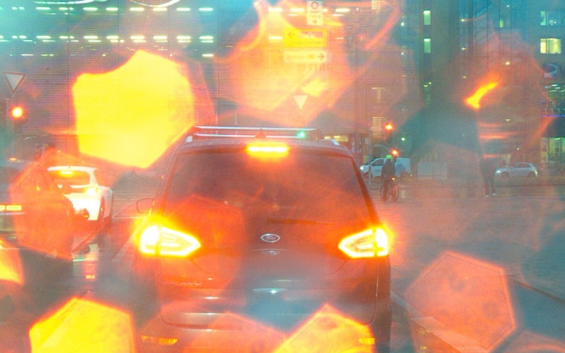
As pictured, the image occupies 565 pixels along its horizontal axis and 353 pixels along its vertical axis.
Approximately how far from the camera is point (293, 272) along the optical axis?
471 cm

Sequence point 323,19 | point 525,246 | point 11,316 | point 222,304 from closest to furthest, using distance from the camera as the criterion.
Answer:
point 222,304 < point 11,316 < point 525,246 < point 323,19

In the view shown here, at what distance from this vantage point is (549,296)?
9.04 m

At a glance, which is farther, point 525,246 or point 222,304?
point 525,246

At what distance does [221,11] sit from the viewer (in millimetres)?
26852

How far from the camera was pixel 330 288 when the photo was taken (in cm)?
469

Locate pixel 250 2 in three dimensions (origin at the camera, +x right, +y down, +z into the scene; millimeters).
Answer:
(-1142, -5923, 26848)

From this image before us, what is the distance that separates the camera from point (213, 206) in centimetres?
480

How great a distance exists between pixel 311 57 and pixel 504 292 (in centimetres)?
1879

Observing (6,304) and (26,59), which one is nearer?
(6,304)

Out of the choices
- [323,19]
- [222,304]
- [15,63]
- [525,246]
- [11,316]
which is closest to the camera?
[222,304]

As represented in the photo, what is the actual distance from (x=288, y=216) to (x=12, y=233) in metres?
6.11

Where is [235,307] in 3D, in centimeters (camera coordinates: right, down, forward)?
(-29, 77, 464)

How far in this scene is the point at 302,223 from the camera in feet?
15.4

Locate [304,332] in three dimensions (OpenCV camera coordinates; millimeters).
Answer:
(133, 914, 4663)

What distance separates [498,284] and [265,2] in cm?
1881

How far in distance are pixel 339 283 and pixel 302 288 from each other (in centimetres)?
23

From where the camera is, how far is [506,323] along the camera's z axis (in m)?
7.77

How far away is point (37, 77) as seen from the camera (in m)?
25.4

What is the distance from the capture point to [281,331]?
15.2ft

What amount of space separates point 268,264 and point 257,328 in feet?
1.22

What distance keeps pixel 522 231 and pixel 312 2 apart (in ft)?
46.4

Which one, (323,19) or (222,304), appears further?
(323,19)
